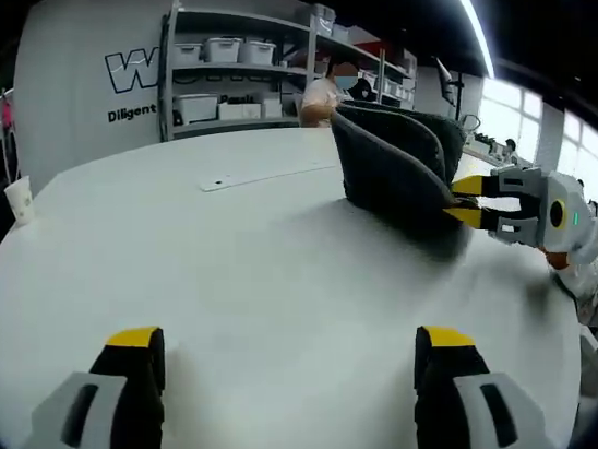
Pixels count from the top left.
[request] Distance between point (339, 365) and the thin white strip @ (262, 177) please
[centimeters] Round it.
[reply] 34
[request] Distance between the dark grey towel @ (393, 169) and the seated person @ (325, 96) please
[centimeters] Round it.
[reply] 137
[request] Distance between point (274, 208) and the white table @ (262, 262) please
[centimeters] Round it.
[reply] 11
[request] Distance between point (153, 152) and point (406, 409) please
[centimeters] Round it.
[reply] 82
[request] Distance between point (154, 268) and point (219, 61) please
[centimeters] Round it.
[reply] 210
